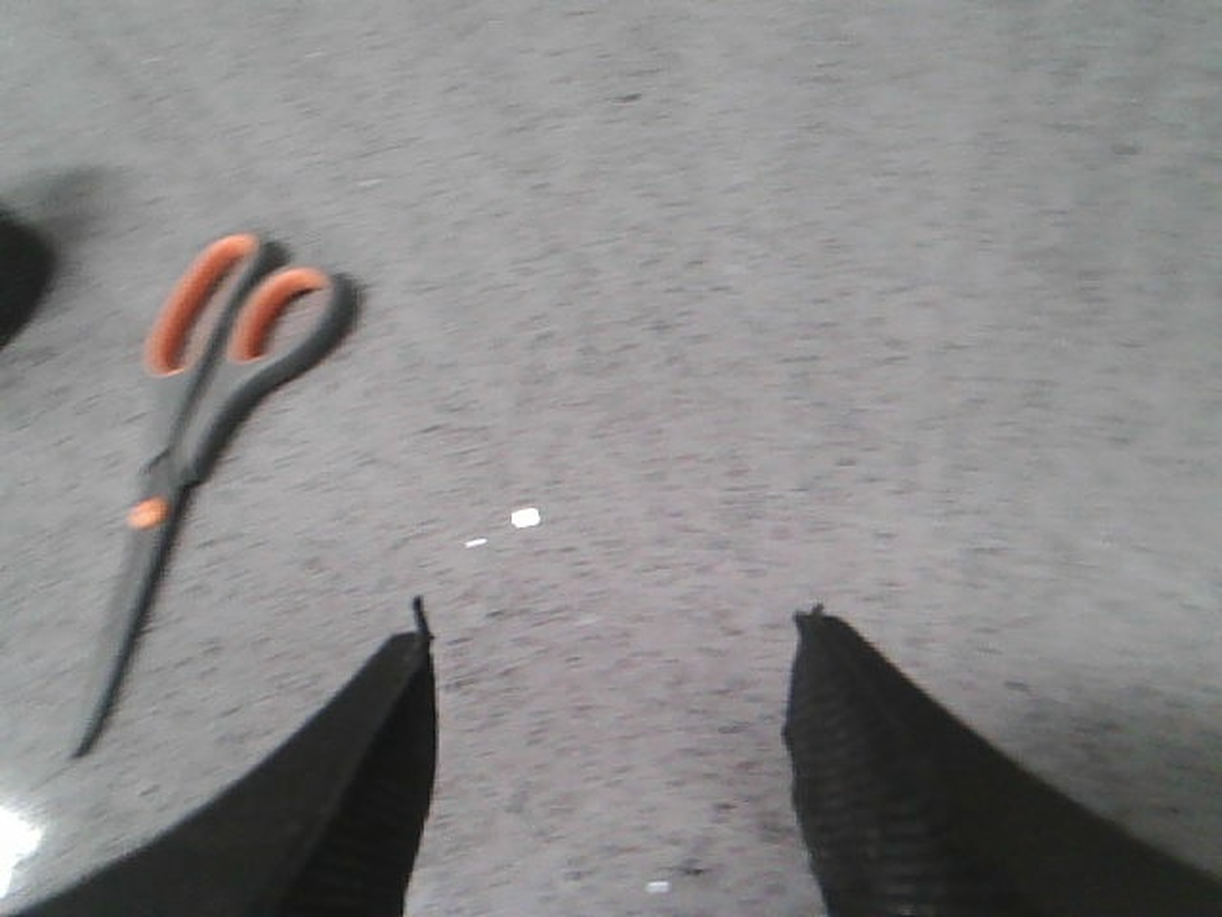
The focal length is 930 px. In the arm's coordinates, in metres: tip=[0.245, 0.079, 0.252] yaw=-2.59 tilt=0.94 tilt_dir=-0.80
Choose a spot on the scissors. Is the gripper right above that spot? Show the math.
Scissors: pixel (214, 373)
Where the gripper would land: (791, 847)
Error right in the picture: about -0.184 m
Error up in the picture: about 0.169 m
Picture right, in the arm's axes = (cos(yaw), sin(yaw)) = (cos(-2.59), sin(-2.59)) = (-0.852, -0.524)
Picture up, in the arm's axes = (-sin(yaw), cos(yaw)) = (0.524, -0.852)
Move = error right * picture right + error up * picture up = -0.184 * (-0.852, -0.524) + 0.169 * (0.524, -0.852) = (0.245, -0.048) m
New position = tip + move = (0.245, 0.079) + (0.245, -0.048) = (0.490, 0.031) m
Distance to move = sqrt(0.245^2 + (-0.048)^2) = 0.250 m
Lined up (within 0.02 m)? 0.250 >= 0.02, so no
